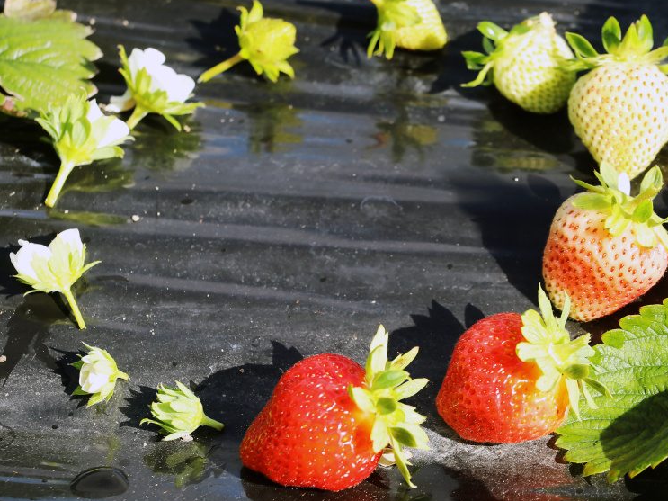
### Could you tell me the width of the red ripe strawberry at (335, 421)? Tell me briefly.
About 1.1in, judging by the image.

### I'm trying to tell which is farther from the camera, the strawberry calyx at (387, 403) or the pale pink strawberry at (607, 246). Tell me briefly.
The pale pink strawberry is farther.

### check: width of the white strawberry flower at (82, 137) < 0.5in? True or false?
false

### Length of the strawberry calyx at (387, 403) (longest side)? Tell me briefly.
Around 1.3in long.

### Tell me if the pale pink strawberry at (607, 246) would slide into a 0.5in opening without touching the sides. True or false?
false

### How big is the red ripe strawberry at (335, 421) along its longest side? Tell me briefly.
Approximately 1.6in.

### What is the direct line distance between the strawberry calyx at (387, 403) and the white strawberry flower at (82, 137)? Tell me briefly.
They're about 4.8in apart.

